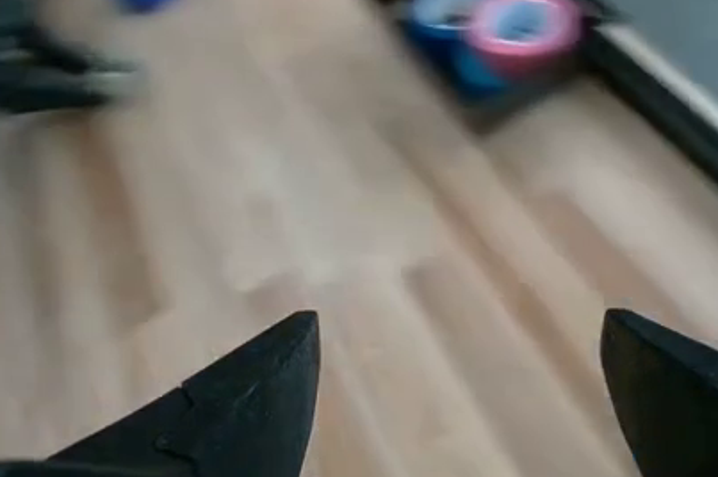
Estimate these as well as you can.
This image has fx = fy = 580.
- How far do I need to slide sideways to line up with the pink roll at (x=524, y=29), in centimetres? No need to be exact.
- Right: 6 cm
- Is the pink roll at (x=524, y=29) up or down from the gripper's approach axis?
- Up
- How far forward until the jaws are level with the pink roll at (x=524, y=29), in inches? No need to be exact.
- Approx. 11 in
